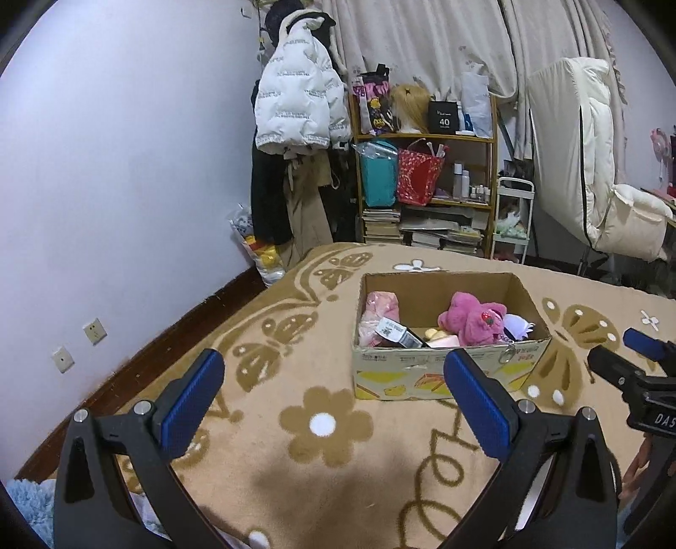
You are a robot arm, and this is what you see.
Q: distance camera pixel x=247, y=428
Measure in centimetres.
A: around 28.0 cm
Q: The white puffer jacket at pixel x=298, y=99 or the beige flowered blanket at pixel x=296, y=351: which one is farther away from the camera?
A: the white puffer jacket
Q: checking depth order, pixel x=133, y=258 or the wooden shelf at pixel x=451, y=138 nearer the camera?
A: pixel x=133, y=258
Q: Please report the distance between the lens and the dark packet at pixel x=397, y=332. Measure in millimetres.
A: around 253 mm
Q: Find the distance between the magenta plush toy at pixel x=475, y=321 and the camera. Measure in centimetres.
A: around 27.3 cm
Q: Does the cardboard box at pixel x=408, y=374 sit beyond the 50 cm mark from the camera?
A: no
